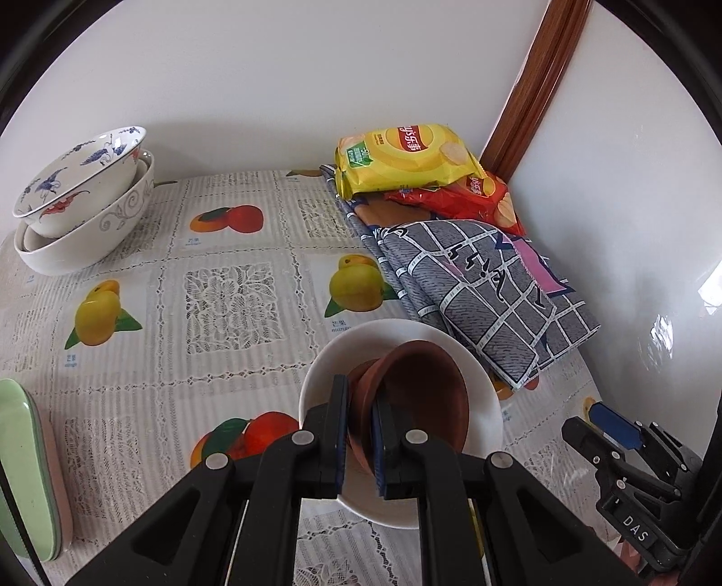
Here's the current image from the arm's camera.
The spot at column 217, row 155 lies at roughly 310 millimeters from the camera.
The spot at column 571, row 388 sits 256 millimeters from the camera.
Behind the spot at column 284, row 406, at a greater camera distance, sits the spot at column 349, row 263, by 84 millimeters.
Of the spot at column 527, row 418 and the spot at column 438, row 163, the one farther from the camera is the spot at column 438, row 163.
